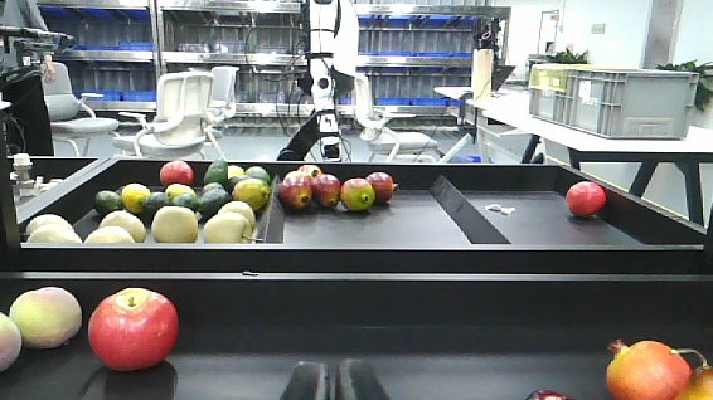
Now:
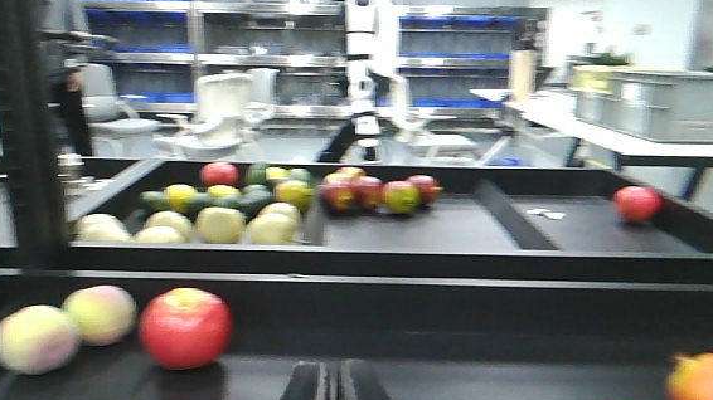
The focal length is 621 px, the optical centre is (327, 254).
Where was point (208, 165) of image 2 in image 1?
[165, 164]
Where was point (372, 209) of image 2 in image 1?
[330, 206]
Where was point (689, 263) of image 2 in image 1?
[630, 254]
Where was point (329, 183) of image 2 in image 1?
[287, 181]
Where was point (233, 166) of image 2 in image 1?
[190, 165]
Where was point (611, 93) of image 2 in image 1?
[565, 91]
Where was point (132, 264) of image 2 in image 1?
[82, 265]
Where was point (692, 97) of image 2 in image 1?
[641, 94]
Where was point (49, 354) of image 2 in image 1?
out of view
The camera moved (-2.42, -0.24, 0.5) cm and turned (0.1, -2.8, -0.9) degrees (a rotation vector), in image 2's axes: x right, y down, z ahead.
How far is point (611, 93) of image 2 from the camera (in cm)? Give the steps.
Match in image 1: (565, 91)
Lens distortion: small
Without the rotation = (565, 91) rotated by (-0.1, 2.8, 0.9) degrees = (603, 93)
Disparity in x = 603 - 611 = -8 px, too small to triangulate
Depth ≈ 236.9 cm
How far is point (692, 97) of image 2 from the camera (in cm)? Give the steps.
Match in image 1: (641, 94)
Lens distortion: small
Without the rotation = (641, 94) rotated by (-0.1, 2.8, 0.9) degrees = (683, 96)
Disparity in x = 683 - 692 = -9 px, too small to triangulate
Depth ≈ 205.6 cm
